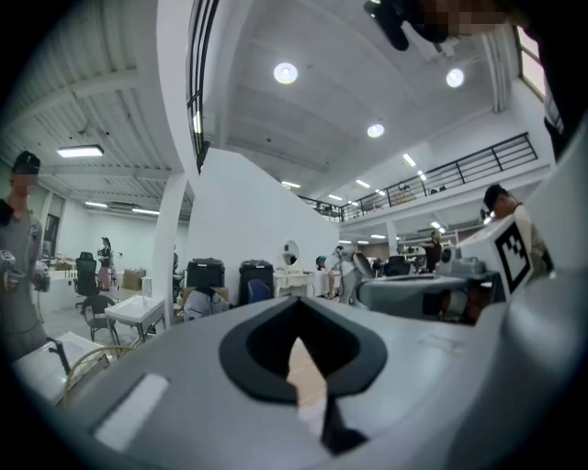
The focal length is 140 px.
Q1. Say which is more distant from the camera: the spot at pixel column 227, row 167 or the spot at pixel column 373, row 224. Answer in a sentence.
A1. Of the spot at pixel column 227, row 167 and the spot at pixel column 373, row 224, the more distant from the viewpoint is the spot at pixel column 373, row 224.

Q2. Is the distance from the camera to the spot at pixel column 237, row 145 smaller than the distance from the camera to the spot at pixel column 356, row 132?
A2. no

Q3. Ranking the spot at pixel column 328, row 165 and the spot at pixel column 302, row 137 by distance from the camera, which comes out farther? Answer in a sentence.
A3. Of the two, the spot at pixel column 328, row 165 and the spot at pixel column 302, row 137, the farther is the spot at pixel column 328, row 165.

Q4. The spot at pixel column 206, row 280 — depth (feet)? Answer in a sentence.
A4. The spot at pixel column 206, row 280 sits 6.3ft from the camera.

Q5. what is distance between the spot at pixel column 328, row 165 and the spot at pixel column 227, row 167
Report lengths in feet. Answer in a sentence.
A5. The segment joining the spot at pixel column 328, row 165 and the spot at pixel column 227, row 167 has a length of 20.7ft.

